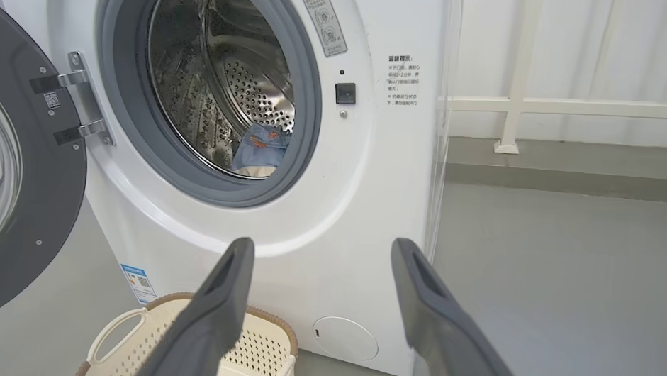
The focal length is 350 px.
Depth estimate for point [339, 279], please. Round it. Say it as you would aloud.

forty-eight centimetres

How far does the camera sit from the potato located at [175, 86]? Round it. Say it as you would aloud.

not in frame

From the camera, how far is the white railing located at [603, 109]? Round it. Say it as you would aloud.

ninety-nine centimetres

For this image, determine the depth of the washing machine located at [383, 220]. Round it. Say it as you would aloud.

forty-one centimetres

